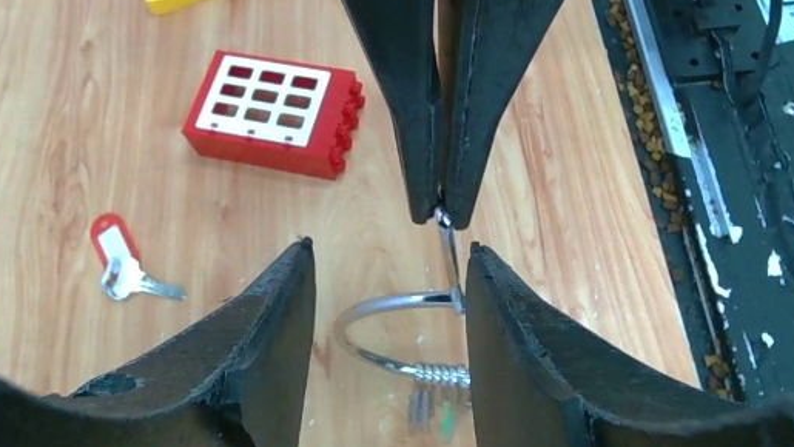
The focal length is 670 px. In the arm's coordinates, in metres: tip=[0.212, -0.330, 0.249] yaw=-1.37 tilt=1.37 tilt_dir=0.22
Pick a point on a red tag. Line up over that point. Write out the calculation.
Red tag: pixel (110, 235)
Spot straight below the gripper: (447, 411)
Error right in the image ~ -0.207 m
Error up in the image ~ 0.106 m
Image right, in the arm's axes = (cos(yaw), sin(yaw)) = (cos(-1.37), sin(-1.37)) = (0.199, -0.980)
Image up, in the arm's axes = (-sin(yaw), cos(yaw)) = (0.980, 0.199)
Move = error right * image right + error up * image up = -0.207 * (0.199, -0.980) + 0.106 * (0.980, 0.199) = (0.063, 0.224) m
Target = tip + move = (0.212, -0.330) + (0.063, 0.224) = (0.275, -0.106) m
Distance to move = sqrt(0.063**2 + 0.224**2) = 0.233 m
Lined up to begin with (within 0.02 m)? 0.233 >= 0.02, so no
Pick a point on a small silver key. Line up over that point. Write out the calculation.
Small silver key: pixel (124, 281)
Spot straight below the gripper: (447, 411)
Error right in the image ~ -0.193 m
Error up in the image ~ 0.076 m
Image right, in the arm's axes = (cos(yaw), sin(yaw)) = (cos(-1.37), sin(-1.37)) = (0.199, -0.980)
Image up, in the arm's axes = (-sin(yaw), cos(yaw)) = (0.980, 0.199)
Move = error right * image right + error up * image up = -0.193 * (0.199, -0.980) + 0.076 * (0.980, 0.199) = (0.036, 0.204) m
Target = tip + move = (0.212, -0.330) + (0.036, 0.204) = (0.248, -0.126) m
Distance to move = sqrt(0.036**2 + 0.204**2) = 0.207 m
Lined up to begin with (within 0.02 m)? 0.207 >= 0.02, so no
